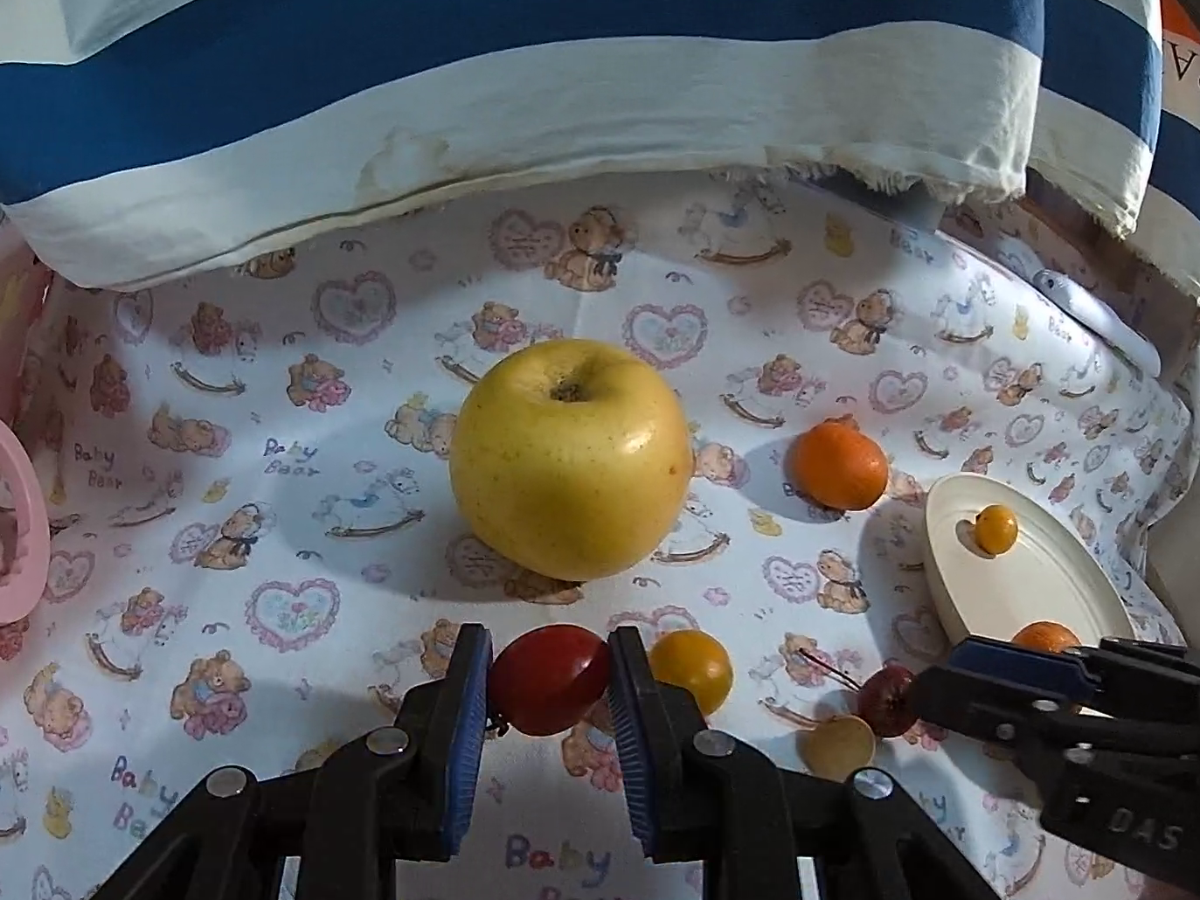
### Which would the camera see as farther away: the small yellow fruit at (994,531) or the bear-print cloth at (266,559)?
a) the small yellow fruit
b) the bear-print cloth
a)

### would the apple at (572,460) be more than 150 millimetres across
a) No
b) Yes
a)

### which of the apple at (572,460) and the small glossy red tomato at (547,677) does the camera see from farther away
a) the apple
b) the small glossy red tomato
a)

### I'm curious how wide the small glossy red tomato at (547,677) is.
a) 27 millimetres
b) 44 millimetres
a)

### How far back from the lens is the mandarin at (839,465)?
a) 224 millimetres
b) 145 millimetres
a)

